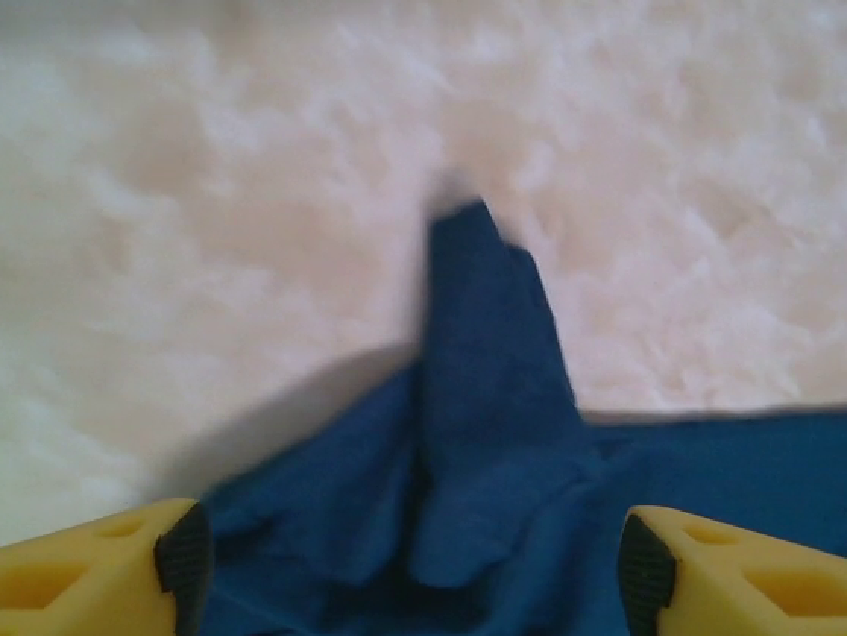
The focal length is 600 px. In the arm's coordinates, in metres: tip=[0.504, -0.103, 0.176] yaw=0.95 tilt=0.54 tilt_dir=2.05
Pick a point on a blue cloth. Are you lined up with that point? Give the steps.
Blue cloth: pixel (437, 533)
Spot straight below the gripper: (311, 404)
Offset right in the picture: about 0.048 m
Offset up in the picture: about -0.049 m
Picture right, in the arm's axes = (cos(yaw), sin(yaw)) = (cos(0.95), sin(0.95)) = (0.582, 0.813)
Picture up, in the arm's axes = (-sin(yaw), cos(yaw)) = (-0.813, 0.582)
Move = offset right * picture right + offset up * picture up = 0.048 * (0.582, 0.813) + (-0.049) * (-0.813, 0.582) = (0.068, 0.011) m
Target = tip + move = (0.504, -0.103) + (0.068, 0.011) = (0.572, -0.092) m
Distance to move = sqrt(0.068^2 + 0.011^2) = 0.069 m
Lined up (within 0.02 m)? 0.069 >= 0.02, so no
